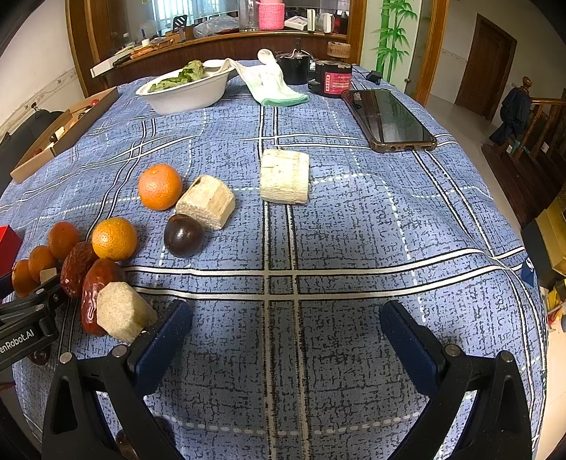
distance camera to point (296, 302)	11 cm.
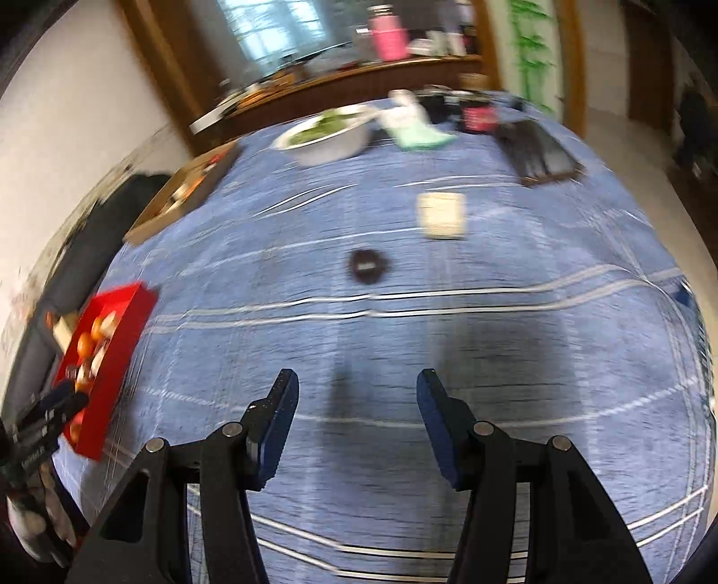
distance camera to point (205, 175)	43 cm.
